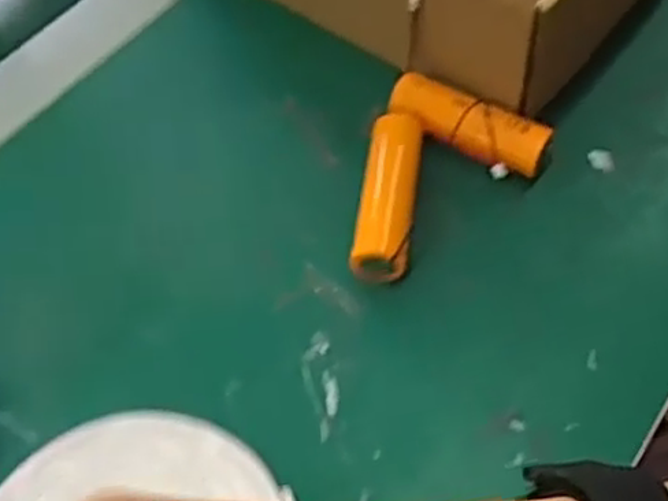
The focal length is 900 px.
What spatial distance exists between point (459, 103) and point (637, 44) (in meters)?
0.12

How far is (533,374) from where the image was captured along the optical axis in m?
0.34

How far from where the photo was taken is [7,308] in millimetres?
374

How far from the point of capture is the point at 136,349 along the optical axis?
1.176 feet

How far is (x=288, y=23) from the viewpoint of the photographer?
448 millimetres

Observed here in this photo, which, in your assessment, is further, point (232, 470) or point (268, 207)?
point (268, 207)

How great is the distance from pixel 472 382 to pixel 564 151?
0.12 m

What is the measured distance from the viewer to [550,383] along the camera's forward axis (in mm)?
337

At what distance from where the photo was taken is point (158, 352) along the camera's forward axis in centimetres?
35.7

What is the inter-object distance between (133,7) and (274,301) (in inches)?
7.72

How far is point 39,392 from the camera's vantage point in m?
0.35

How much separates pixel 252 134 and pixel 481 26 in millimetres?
116

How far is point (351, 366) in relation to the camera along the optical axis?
13.61 inches

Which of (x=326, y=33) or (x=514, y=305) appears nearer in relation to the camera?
(x=514, y=305)

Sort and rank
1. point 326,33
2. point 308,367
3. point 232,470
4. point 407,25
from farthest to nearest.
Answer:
1. point 326,33
2. point 407,25
3. point 308,367
4. point 232,470

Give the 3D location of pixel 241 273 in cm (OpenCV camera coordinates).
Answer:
(-3.8, 0.9, 37.5)

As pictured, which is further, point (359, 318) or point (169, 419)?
point (359, 318)

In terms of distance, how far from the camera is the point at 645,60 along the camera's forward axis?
43.2 centimetres

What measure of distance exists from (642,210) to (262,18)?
0.686ft

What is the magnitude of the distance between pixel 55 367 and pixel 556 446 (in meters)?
0.19

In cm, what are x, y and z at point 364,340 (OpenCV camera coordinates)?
(1.2, 3.5, 35.1)

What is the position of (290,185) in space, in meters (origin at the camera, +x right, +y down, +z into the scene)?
(-0.019, -0.029, 0.401)

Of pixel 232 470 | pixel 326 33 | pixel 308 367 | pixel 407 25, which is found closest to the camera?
pixel 232 470
